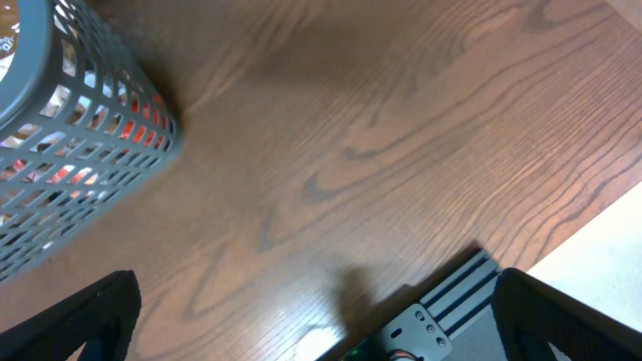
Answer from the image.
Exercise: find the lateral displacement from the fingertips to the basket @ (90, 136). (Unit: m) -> left 0.21 m
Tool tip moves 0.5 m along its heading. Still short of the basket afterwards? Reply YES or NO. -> NO
